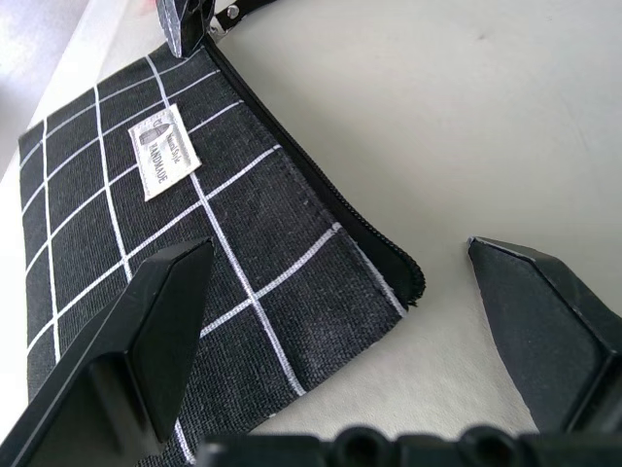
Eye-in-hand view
Query: Which has the larger depth value, the point at column 359, row 243 or the point at column 139, row 315? Answer in a sentence.
Result: Given the point at column 359, row 243 and the point at column 139, row 315, the farther one from the lens is the point at column 359, row 243.
Query: Identify whichever of the point at column 196, row 300 and the point at column 506, row 131 lies farther from the camera. Answer in a sentence.
Result: Comparing the point at column 506, row 131 and the point at column 196, row 300, the more distant object is the point at column 506, row 131.
Query: Which is closest to the camera between the point at column 497, row 49 and the point at column 293, row 339? Answer in a sentence.
Result: Checking the point at column 497, row 49 against the point at column 293, row 339, the one with less depth is the point at column 293, row 339.
Query: So how far away from us is the point at column 361, row 359 in this picture? Answer in a sentence.
Result: The camera is separated from the point at column 361, row 359 by 10.6 cm.
